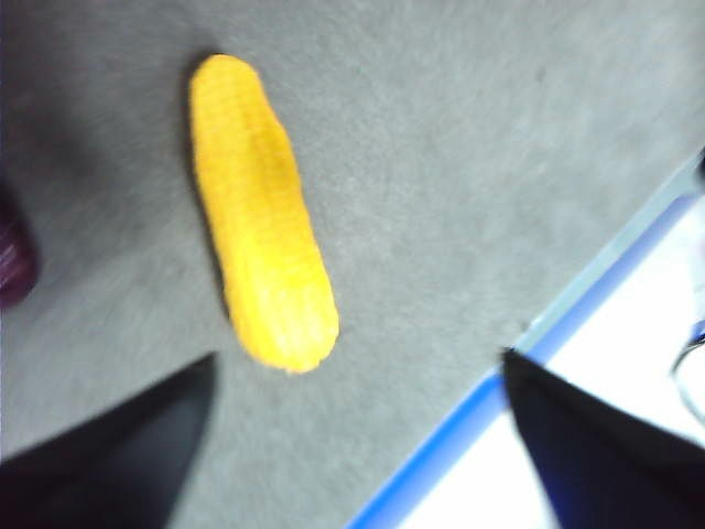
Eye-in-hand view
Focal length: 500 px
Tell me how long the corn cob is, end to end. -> 137 millimetres, roughly.
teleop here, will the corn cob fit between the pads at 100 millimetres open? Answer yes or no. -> yes
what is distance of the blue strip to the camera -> That's 336 millimetres.
